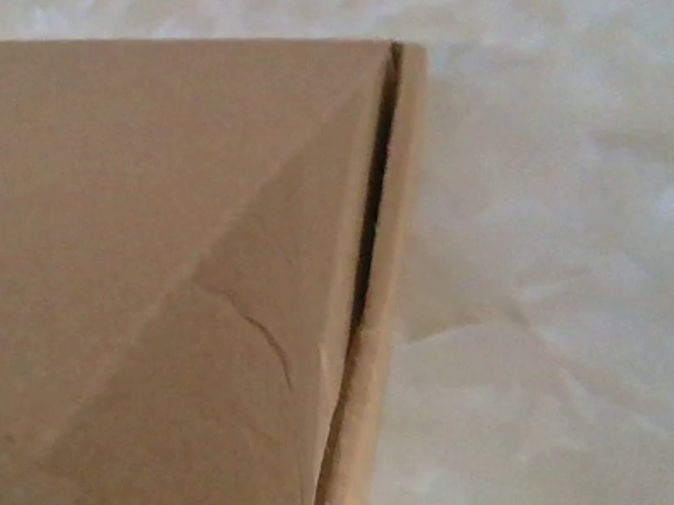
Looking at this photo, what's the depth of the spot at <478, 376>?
17.6 cm.
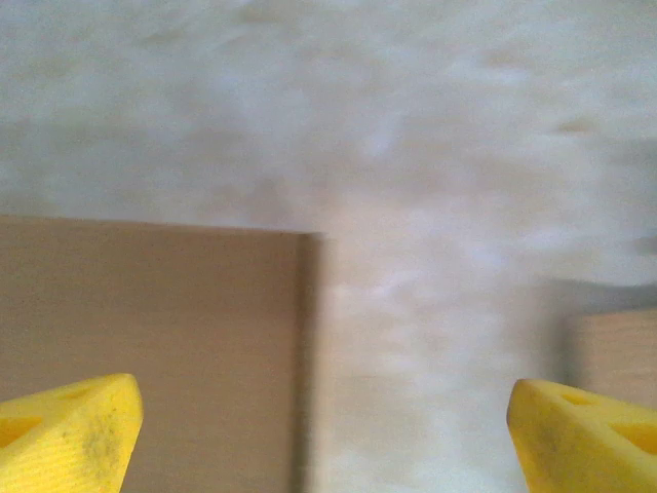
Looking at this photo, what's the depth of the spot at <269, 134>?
18.4 cm.
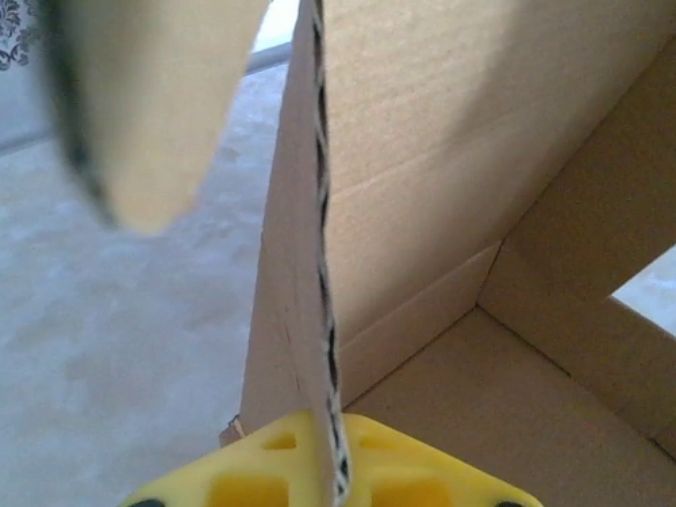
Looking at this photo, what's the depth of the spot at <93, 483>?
20.2 cm.
